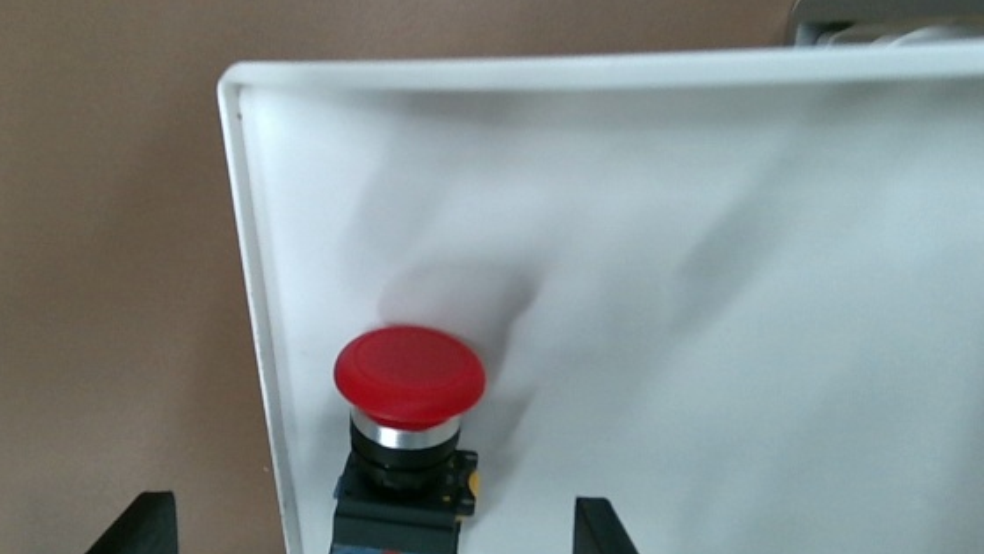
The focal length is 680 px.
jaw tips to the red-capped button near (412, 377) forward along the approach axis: 11 millimetres
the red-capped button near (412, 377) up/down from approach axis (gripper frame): 31 millimetres up
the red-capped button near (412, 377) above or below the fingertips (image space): above
